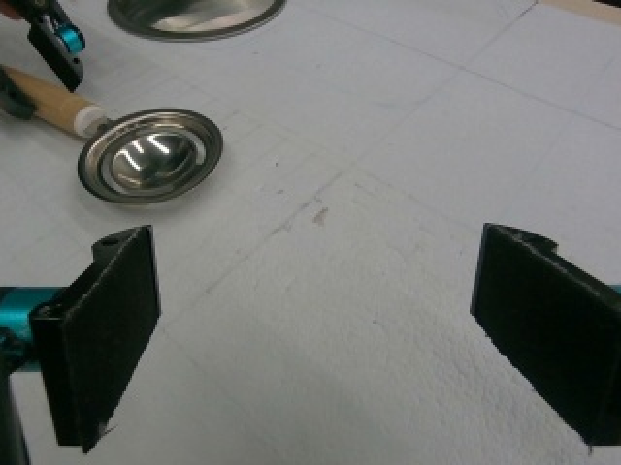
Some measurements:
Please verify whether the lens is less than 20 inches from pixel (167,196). yes
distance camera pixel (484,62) Maybe 11.6 inches.
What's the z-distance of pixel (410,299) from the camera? 7.0 inches or so.
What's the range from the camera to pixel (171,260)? Roughly 7.2 inches from the viewpoint.
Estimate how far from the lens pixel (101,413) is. 2.7 inches or so.
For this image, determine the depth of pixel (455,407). 5.9 inches, roughly.
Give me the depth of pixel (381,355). 6.3 inches, roughly.
